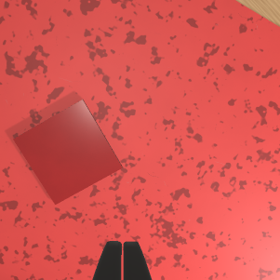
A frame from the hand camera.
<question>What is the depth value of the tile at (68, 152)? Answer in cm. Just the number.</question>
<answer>28.3</answer>
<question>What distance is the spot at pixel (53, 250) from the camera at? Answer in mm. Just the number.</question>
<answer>308</answer>
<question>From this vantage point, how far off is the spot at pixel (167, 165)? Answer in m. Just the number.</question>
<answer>0.297</answer>
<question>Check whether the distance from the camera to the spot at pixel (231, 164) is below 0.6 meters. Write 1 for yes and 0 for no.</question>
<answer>1</answer>
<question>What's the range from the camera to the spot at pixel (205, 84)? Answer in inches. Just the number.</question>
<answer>11.2</answer>
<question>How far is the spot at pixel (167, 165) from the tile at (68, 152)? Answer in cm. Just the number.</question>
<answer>9.2</answer>
